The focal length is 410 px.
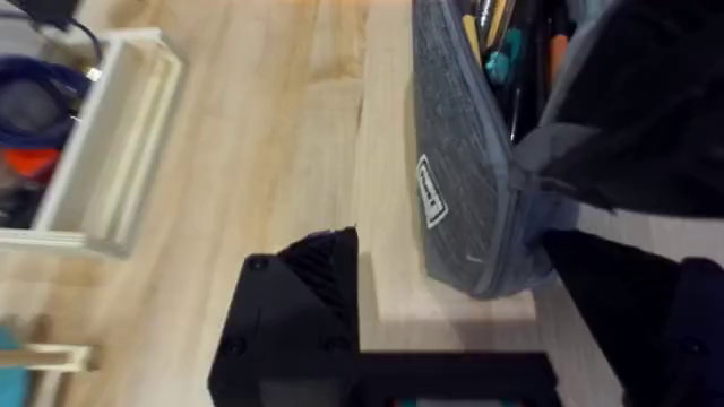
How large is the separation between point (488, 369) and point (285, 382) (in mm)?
54

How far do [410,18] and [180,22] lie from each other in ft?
0.720

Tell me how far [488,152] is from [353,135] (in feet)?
0.459

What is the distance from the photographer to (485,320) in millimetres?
241

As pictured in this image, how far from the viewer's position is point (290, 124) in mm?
320

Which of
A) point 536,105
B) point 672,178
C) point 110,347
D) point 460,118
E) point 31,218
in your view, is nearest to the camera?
point 672,178

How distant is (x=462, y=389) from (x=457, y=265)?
0.127 metres

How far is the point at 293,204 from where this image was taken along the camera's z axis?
0.966 ft

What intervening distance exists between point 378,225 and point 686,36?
0.621 ft

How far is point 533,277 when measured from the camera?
21.6 centimetres

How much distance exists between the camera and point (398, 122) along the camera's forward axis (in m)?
0.301

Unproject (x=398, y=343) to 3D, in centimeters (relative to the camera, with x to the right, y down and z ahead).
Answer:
(2.4, 8.1, 24.6)

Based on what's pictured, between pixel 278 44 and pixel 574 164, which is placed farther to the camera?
pixel 278 44

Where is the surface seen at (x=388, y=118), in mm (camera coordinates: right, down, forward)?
(22, -66, 304)

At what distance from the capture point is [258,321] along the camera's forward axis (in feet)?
0.452

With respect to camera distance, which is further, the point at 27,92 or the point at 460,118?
the point at 27,92

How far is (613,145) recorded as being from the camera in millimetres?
117

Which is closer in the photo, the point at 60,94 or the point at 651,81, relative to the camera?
the point at 651,81

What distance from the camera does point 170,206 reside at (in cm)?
31.5

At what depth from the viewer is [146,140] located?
335mm

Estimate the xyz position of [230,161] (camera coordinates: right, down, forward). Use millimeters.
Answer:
(-100, -36, 319)

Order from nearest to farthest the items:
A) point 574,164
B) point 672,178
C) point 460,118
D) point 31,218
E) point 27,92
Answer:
1. point 672,178
2. point 574,164
3. point 460,118
4. point 31,218
5. point 27,92

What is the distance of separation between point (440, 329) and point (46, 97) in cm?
35.8
